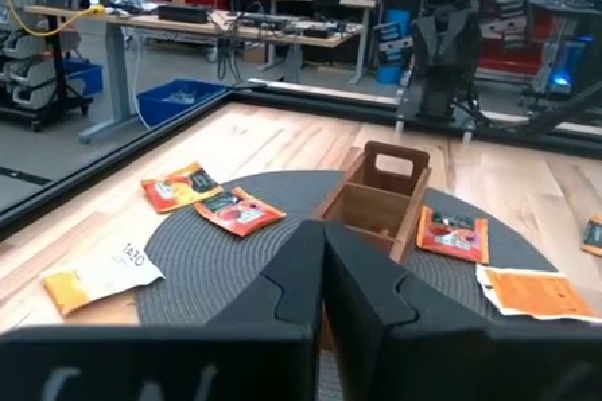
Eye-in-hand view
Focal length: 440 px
tcp to the red-orange sachet located at 240,214 along the approach axis, how far
In cm, please. Round it. -> 30 centimetres.
Does the red-orange sachet located at 240,214 appear on the right-hand side relative to the gripper? -> No.
